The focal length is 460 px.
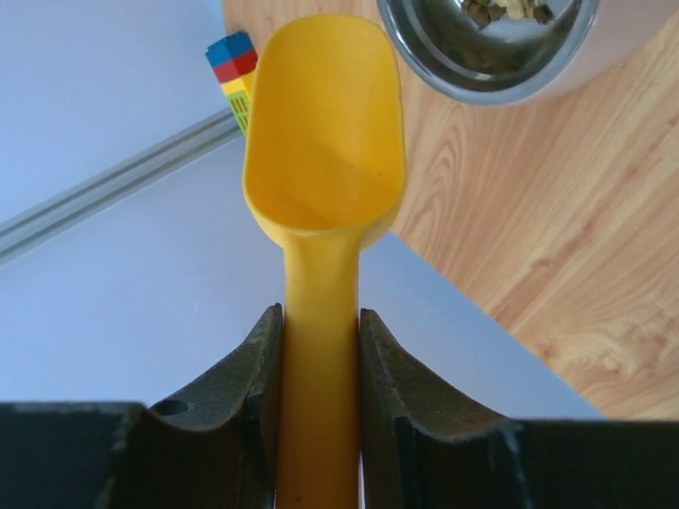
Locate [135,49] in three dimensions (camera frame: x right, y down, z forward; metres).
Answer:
(-0.230, -0.231, 0.509)

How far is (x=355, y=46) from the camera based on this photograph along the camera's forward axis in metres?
0.177

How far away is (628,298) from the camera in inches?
12.99

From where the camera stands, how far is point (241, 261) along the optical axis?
549mm

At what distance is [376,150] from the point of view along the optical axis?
16.0 centimetres

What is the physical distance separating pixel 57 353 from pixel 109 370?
6.2cm

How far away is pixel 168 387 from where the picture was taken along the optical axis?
465mm

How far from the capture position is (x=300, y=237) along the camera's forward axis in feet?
0.458

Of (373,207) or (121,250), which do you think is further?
(121,250)

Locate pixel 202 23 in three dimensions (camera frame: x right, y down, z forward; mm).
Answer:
(-164, -275, 543)

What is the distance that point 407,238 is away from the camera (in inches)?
19.86

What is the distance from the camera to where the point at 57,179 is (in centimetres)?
54.8

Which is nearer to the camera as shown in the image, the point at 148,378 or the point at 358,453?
the point at 358,453

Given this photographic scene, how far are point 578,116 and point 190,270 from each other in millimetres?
425

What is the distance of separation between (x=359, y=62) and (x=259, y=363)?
128mm

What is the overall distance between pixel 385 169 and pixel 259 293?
39.3 cm

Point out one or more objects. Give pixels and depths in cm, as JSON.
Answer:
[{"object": "yellow plastic scoop", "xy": [324, 137], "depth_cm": 16.6}, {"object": "round steel bowl", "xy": [465, 75], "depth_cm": 27.5}]

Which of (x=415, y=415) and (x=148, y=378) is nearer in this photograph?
(x=415, y=415)
